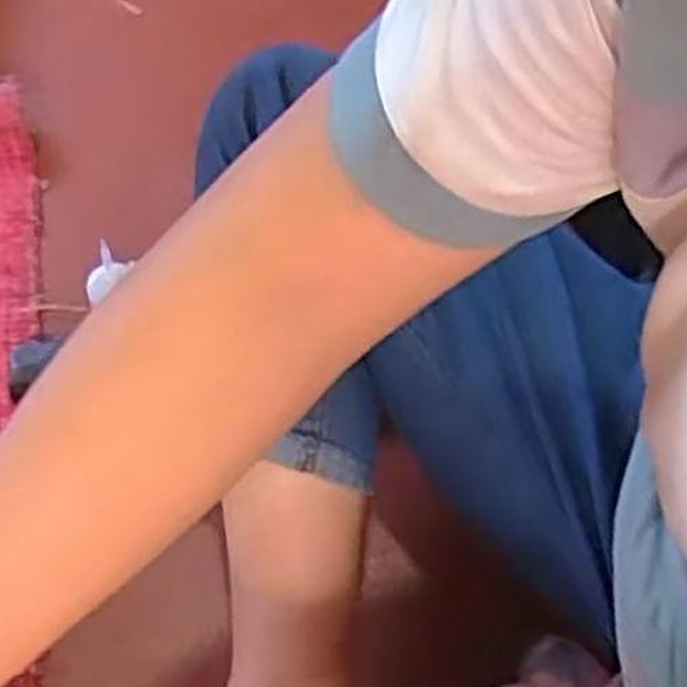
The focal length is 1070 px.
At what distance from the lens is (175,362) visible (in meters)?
0.341

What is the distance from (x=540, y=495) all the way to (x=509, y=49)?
1.004 ft

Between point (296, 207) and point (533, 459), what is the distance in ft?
0.823

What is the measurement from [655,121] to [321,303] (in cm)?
12.0

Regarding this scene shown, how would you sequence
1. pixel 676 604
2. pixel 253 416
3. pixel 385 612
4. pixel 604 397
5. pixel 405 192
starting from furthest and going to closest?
1. pixel 385 612
2. pixel 604 397
3. pixel 676 604
4. pixel 253 416
5. pixel 405 192

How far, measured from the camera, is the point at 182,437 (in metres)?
0.349

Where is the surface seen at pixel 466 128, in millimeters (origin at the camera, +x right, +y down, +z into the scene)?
(32, -57, 285)

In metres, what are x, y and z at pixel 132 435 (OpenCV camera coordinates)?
(-0.067, 0.029, 0.342)

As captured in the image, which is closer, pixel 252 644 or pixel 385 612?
pixel 252 644

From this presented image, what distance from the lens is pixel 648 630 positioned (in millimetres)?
448

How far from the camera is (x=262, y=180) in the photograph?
1.127 ft

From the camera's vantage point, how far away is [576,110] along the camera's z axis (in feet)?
0.901

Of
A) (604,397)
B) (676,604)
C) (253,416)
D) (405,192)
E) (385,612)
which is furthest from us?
(385,612)

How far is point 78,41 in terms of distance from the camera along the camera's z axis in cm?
95.2

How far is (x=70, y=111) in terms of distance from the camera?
87.1 cm

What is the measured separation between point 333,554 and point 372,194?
309 millimetres

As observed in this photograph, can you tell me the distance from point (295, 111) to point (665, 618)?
23.6 centimetres

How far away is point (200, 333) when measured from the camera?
1.116 ft

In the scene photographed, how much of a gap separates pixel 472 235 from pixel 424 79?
50 mm

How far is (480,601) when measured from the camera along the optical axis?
70.0cm

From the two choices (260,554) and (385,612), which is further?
(385,612)

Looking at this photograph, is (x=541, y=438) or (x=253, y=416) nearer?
(x=253, y=416)

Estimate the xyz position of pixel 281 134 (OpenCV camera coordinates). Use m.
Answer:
(-0.020, -0.068, 0.345)
